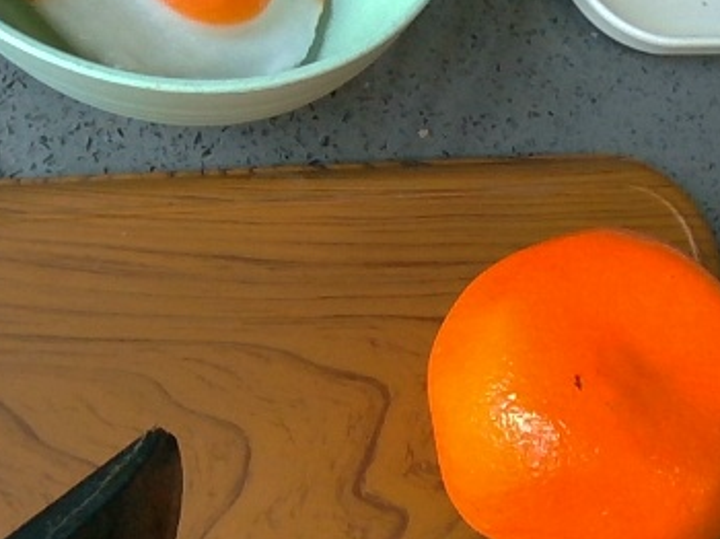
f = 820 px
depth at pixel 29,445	18 centimeters
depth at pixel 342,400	20 centimeters
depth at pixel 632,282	16 centimeters
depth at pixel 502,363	15 centimeters
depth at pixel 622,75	26 centimeters
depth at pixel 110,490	9 centimeters
